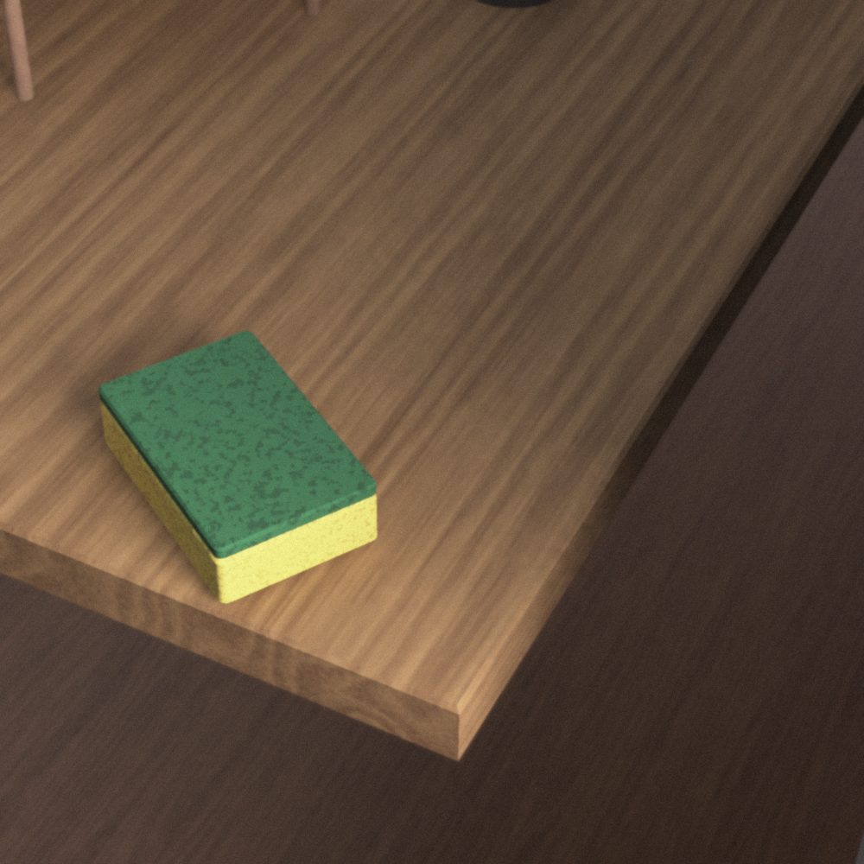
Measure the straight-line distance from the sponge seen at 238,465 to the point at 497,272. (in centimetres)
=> 18.0 cm or so.
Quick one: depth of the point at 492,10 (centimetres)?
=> 105.0 cm.
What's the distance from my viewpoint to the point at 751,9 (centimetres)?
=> The camera is 105.2 cm from the point at 751,9.
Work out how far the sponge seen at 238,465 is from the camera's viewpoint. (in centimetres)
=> Looks like 77.4 cm.
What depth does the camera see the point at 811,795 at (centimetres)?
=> That's 170.7 cm.
